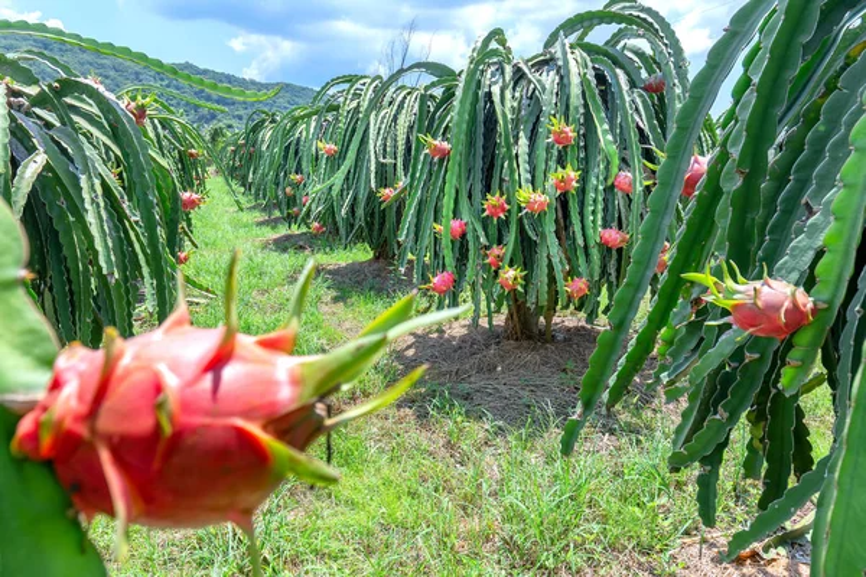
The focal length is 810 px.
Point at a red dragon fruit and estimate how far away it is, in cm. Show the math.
Location: (758, 302)
Edges: (683, 277), (811, 319)
Apparent size = √((811 - 683)² + (319 - 277)²) = 135 px
Real size ≈ 15.0 cm
Depth = focal length · real size / apparent size = 810 · 15.0 / 135 = 90.0 cm
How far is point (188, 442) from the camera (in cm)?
49.4
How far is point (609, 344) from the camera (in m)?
1.286
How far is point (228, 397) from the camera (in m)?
0.507
